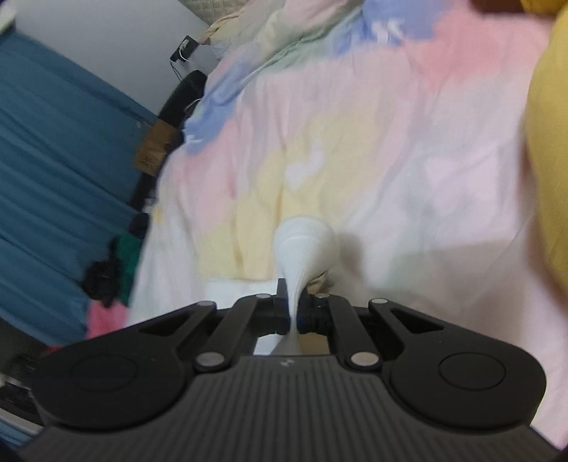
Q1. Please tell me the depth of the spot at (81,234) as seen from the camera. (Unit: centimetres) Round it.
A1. 111 centimetres.

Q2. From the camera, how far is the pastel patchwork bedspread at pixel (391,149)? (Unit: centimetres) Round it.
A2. 24 centimetres.

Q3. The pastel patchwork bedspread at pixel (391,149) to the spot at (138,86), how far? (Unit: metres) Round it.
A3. 1.52 metres.

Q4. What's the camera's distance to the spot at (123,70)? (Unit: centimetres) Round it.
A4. 106 centimetres.

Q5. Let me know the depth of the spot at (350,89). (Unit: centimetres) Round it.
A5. 30 centimetres.

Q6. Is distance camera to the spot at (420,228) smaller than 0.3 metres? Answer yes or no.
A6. Yes.

